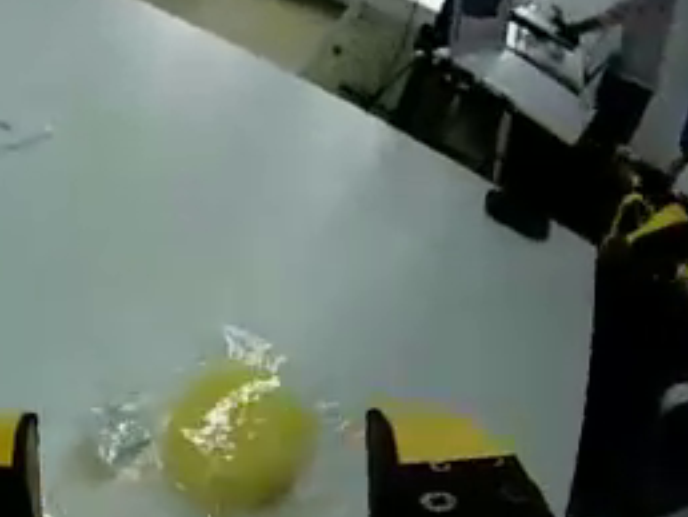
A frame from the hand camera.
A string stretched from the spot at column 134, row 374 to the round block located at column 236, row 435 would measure 8.9 cm.
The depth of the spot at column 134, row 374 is 33.5 cm.
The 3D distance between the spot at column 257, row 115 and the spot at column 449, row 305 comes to 34.3 cm.
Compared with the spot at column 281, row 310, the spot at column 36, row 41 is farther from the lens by 18.6 cm.
